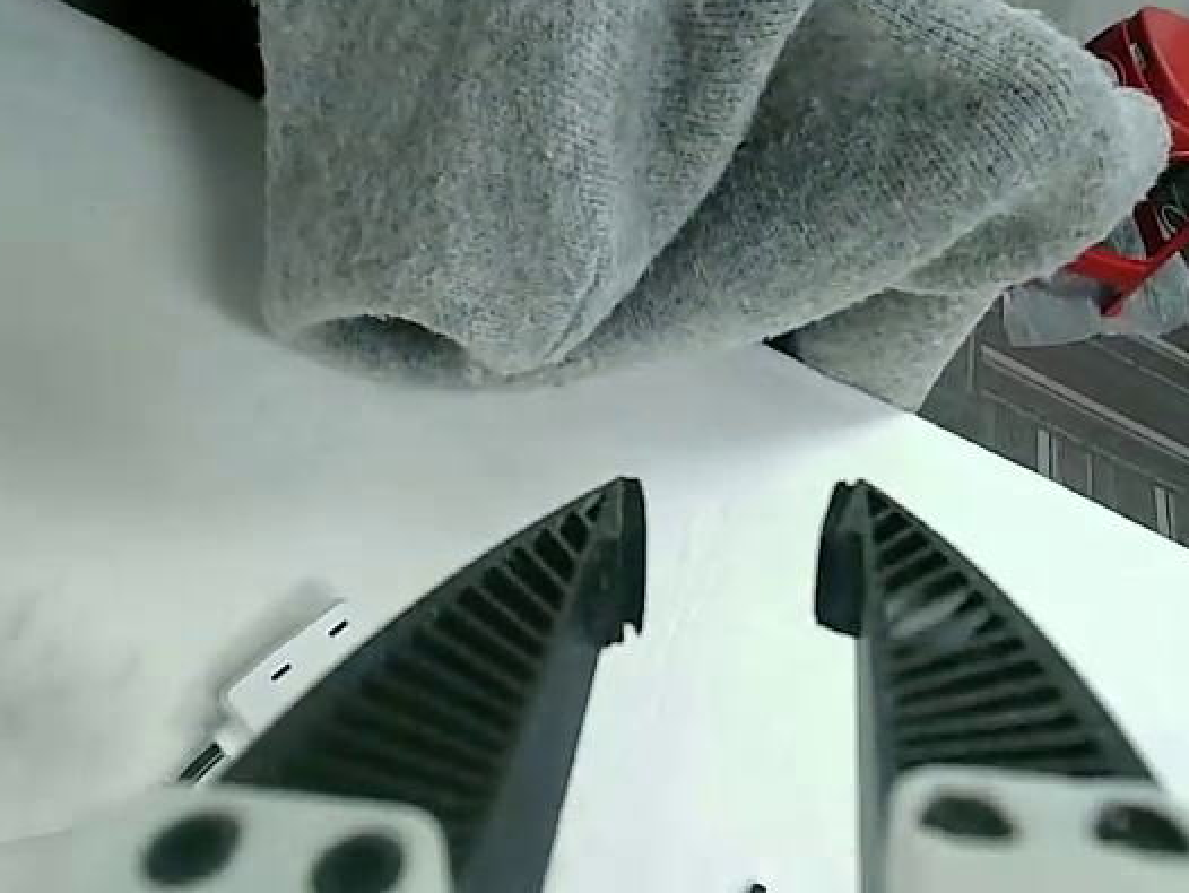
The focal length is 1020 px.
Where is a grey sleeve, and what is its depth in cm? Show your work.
Position in the image: (645, 105)
Edge pixels: (266, 83), (1165, 124)
Span in pixels = sqrt((1165 - 266)^2 + (124 - 83)^2) = 900 px
Real span: about 25.7 cm
Distance = focal length * real span / span in pixels = 1020 * 25.7 / 900 = 29.1 cm
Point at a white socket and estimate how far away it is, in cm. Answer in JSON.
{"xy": [283, 677], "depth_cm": 35.5}
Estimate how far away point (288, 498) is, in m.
0.389
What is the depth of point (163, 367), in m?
0.398
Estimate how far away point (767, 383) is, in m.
0.501
